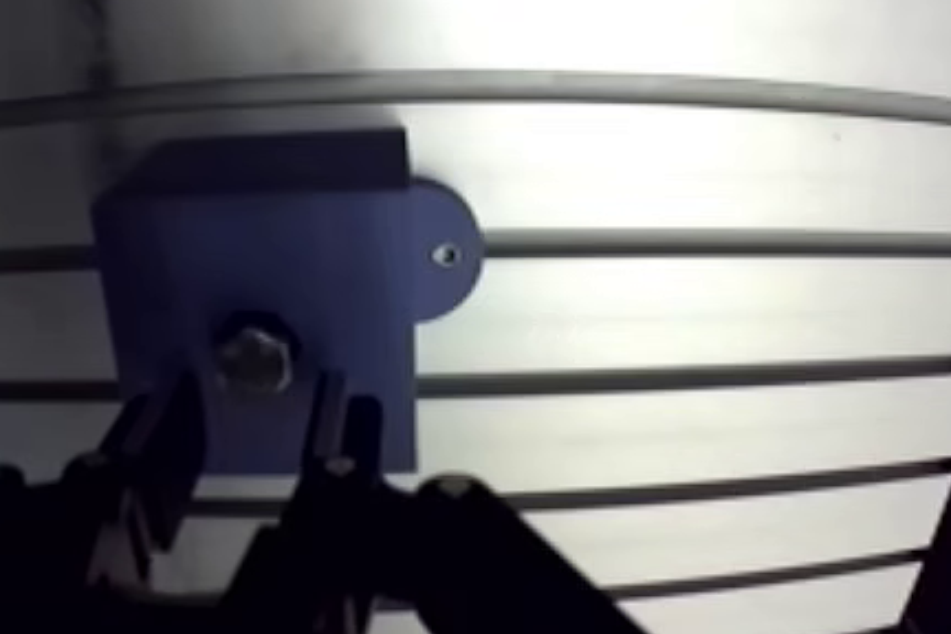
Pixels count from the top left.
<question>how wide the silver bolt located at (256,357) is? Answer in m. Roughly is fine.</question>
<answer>Looks like 0.02 m.</answer>
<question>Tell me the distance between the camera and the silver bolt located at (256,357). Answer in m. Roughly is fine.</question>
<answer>Depth: 0.19 m.</answer>
